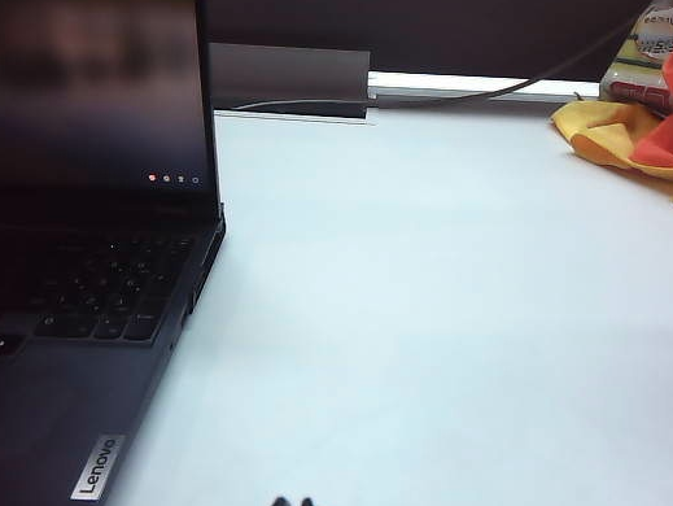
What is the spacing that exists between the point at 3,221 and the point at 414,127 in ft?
1.378

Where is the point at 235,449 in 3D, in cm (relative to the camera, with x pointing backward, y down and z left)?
(-27.1, 9.1, 4.7)

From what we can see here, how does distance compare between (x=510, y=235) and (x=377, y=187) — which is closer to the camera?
(x=510, y=235)

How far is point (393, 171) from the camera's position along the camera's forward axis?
551 mm

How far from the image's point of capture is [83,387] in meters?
0.275

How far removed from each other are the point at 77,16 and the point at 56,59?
0.031 metres

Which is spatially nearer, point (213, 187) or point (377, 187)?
point (213, 187)

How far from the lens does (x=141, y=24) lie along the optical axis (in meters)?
0.359

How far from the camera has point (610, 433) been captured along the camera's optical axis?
282 millimetres

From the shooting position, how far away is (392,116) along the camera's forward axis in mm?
690

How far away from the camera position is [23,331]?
1.012ft

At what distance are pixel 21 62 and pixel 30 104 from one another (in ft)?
0.084

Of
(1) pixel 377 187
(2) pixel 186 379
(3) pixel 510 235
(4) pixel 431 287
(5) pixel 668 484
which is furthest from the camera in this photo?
(1) pixel 377 187

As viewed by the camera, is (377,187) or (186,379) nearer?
(186,379)

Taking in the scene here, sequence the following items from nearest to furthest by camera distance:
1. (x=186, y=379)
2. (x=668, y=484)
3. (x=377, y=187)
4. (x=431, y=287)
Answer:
(x=668, y=484), (x=186, y=379), (x=431, y=287), (x=377, y=187)

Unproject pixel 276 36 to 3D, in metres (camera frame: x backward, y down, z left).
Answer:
(-0.757, -0.272, 0.075)

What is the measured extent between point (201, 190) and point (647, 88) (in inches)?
18.67

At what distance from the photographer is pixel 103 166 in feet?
1.326

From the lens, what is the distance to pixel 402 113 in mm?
700

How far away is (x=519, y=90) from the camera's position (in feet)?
2.473

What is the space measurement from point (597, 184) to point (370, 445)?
1.230 ft

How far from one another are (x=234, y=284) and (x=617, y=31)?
1.991ft

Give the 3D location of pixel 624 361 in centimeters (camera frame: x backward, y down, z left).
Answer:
(-32.7, 6.1, -16.1)
